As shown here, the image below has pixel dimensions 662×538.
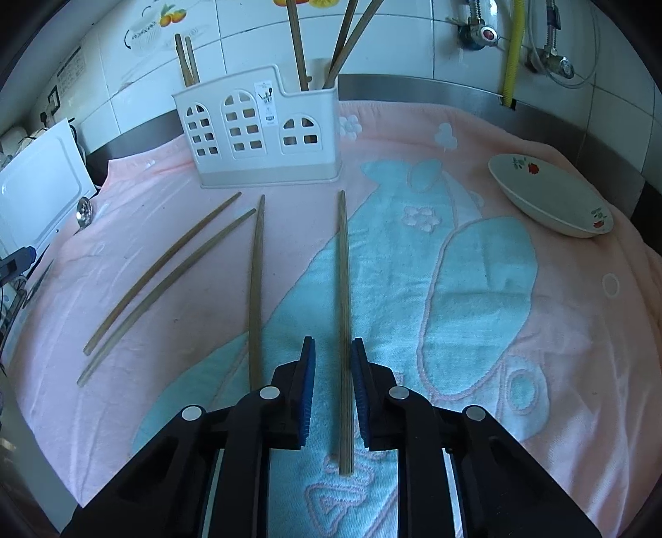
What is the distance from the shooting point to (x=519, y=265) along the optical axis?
16.8cm

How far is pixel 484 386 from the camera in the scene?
11.5 centimetres

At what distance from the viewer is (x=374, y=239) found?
0.200 m

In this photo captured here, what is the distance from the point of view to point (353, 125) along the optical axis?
1.067 ft

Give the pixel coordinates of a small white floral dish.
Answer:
[550,199]

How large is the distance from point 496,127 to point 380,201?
0.811 feet

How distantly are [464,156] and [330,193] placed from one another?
215 millimetres

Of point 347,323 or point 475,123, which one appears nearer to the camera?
point 347,323

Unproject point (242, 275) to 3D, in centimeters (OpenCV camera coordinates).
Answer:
(-6.7, -0.5, 18.5)

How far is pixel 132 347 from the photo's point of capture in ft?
0.479

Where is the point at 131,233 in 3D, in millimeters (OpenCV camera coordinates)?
(-257, -62, 251)

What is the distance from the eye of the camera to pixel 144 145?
0.375m

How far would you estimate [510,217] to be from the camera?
0.213 meters

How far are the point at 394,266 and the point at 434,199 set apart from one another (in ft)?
0.370

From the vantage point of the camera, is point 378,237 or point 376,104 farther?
point 376,104

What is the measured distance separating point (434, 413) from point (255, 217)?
0.224 m

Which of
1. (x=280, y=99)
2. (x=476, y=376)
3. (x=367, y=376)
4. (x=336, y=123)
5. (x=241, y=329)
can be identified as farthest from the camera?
(x=336, y=123)

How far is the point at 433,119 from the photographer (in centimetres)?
29.2
